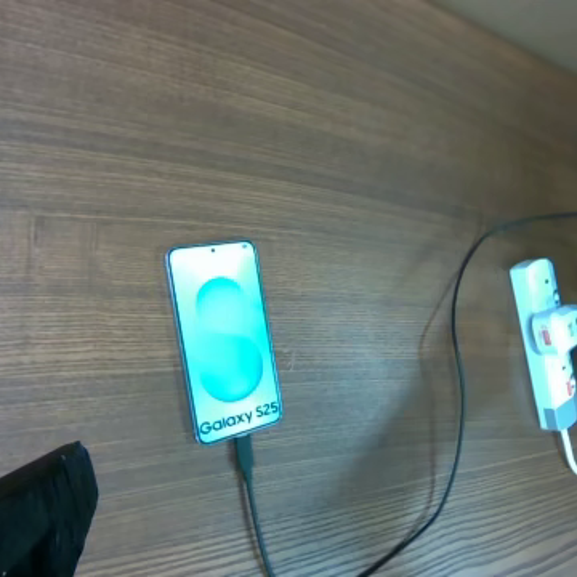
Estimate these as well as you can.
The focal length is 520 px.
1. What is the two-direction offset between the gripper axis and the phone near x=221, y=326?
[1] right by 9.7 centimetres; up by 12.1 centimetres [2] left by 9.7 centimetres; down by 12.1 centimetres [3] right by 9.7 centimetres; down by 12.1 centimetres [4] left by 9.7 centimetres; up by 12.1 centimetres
[2] left by 9.7 centimetres; down by 12.1 centimetres
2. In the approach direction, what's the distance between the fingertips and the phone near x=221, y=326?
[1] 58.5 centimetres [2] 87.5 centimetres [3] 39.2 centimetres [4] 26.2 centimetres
[4] 26.2 centimetres
